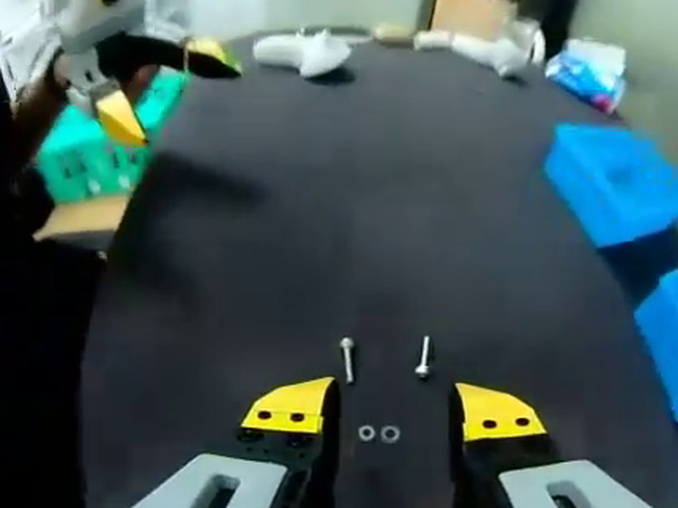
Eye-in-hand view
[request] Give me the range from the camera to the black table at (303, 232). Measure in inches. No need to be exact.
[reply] About 9 inches.
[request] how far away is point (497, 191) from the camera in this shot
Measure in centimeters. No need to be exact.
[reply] Its depth is about 27 centimeters.
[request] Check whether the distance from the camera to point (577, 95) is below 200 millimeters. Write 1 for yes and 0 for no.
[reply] 0
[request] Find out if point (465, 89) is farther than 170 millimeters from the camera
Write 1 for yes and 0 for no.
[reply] 1
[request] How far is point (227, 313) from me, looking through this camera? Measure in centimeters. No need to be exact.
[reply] Point (227, 313) sits about 20 centimeters away.
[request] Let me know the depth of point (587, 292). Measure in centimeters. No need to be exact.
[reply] 21 centimeters from the camera.
